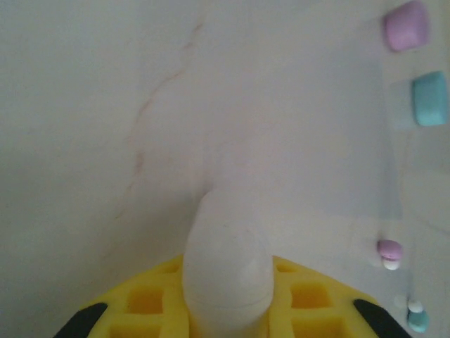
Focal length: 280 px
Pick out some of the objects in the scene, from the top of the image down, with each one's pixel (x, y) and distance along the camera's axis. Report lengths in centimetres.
purple cup: [407, 27], 24.5 cm
light blue cup: [429, 94], 29.4 cm
purple cup: [389, 250], 21.8 cm
light blue cup: [418, 322], 25.4 cm

